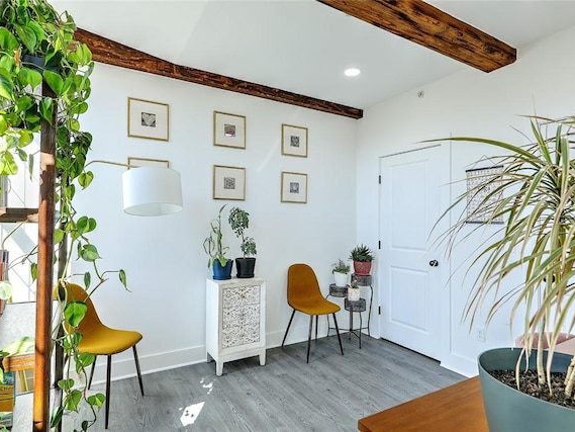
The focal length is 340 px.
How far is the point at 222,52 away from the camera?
9.03ft

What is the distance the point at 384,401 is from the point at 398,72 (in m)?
2.79

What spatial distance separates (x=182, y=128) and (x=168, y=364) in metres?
2.13

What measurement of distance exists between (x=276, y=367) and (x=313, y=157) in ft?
7.39

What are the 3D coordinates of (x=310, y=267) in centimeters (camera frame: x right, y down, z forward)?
(26, 58, 380)

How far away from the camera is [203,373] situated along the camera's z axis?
2923 mm

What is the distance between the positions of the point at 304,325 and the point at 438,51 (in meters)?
2.90

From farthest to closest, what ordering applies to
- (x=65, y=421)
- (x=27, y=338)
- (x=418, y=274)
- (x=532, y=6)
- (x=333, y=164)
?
(x=333, y=164) > (x=418, y=274) > (x=532, y=6) > (x=65, y=421) > (x=27, y=338)

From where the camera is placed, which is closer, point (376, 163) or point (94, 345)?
point (94, 345)

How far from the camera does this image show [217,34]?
8.20 ft

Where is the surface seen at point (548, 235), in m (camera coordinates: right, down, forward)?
(0.49, 0.04, 0.63)

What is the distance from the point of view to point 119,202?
2828mm

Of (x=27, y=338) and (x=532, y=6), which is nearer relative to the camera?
(x=27, y=338)

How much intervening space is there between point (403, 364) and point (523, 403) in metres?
2.87

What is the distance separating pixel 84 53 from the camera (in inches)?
33.1

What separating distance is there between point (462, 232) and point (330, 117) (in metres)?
1.96

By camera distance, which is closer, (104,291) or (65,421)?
(65,421)

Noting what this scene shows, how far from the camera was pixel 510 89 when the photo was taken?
2696mm

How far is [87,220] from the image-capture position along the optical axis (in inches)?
36.3

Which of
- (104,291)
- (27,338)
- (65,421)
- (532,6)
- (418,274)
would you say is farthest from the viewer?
(418,274)

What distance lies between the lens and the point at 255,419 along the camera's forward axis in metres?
2.28

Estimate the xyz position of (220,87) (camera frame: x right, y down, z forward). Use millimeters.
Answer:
(-645, -1242, 3257)

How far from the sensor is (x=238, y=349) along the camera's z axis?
3003 millimetres
